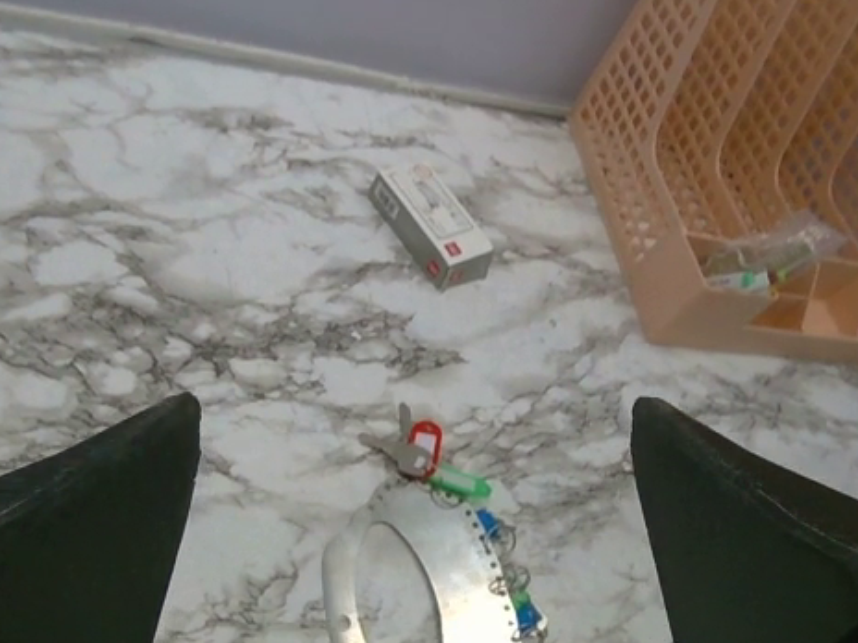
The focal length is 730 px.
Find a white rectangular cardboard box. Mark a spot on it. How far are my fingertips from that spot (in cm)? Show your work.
Where the fingertips would meet: at (415, 415), depth ≈ 14.9 cm
White rectangular cardboard box: at (433, 228), depth ≈ 60.6 cm
Forward = object depth − fingertip depth = 60.6 − 14.9 = 45.7 cm
Right of the fingertips ≈ -0.5 cm
Down from the fingertips ≈ -9.8 cm
Straight-line distance = √(forward² + right² + down²) = √(45.7² + (-0.5)² + (-9.8)²) = 46.7 cm
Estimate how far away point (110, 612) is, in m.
0.108
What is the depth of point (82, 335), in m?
0.473
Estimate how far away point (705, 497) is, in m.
0.108
